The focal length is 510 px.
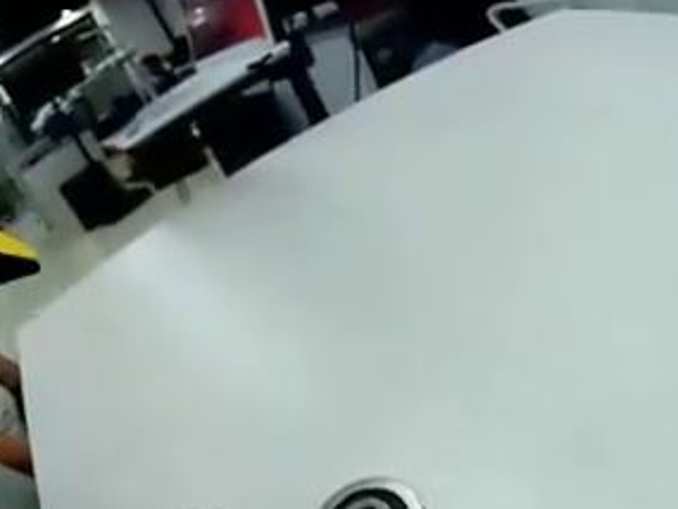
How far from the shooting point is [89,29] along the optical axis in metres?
3.78

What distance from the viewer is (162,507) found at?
0.21 metres

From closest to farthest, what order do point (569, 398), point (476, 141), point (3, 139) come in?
point (569, 398) < point (476, 141) < point (3, 139)

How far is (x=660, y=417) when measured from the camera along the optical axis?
0.17 metres

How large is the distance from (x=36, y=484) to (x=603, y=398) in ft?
1.05

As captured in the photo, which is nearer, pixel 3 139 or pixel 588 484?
pixel 588 484

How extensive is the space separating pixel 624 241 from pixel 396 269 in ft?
0.47

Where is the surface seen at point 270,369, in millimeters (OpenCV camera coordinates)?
(-38, 64, 275)

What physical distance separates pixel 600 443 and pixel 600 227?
15.0 centimetres

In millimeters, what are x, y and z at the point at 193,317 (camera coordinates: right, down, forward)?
(-104, 45, 352)

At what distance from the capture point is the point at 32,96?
3.62 m

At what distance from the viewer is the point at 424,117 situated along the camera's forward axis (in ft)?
1.76

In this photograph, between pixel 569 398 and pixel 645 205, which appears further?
pixel 645 205

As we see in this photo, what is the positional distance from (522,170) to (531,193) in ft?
0.12

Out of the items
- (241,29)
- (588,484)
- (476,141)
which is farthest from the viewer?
(241,29)

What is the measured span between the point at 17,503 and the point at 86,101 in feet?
10.54

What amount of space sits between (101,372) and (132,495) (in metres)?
0.14

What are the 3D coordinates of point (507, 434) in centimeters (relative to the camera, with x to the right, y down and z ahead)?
(7.2, 6.9, 19.0)

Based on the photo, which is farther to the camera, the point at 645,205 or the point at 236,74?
the point at 236,74

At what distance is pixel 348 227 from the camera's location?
0.38m

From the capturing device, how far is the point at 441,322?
0.26m

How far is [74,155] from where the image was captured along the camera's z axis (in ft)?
9.41

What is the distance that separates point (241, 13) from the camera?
2.052 feet
